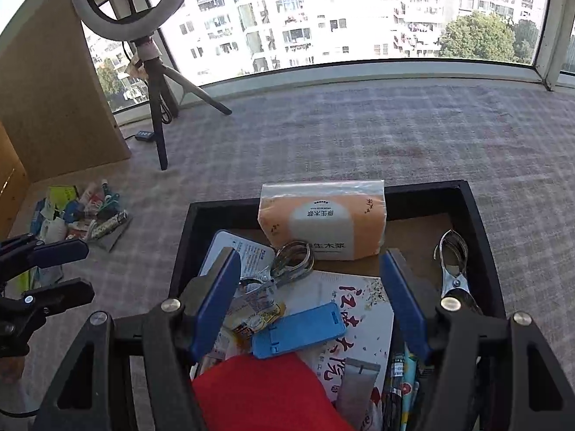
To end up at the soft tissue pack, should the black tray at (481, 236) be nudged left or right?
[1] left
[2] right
[1]
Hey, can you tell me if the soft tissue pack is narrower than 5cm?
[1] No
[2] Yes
[1]
